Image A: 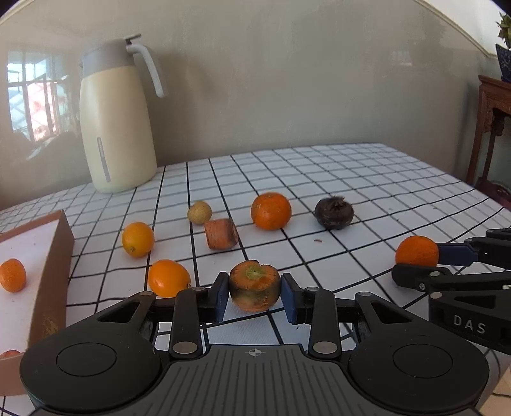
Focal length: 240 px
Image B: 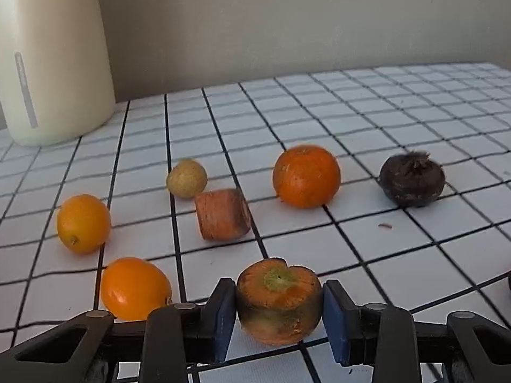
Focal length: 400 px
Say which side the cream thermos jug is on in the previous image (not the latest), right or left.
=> left
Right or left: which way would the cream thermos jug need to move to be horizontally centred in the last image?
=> right
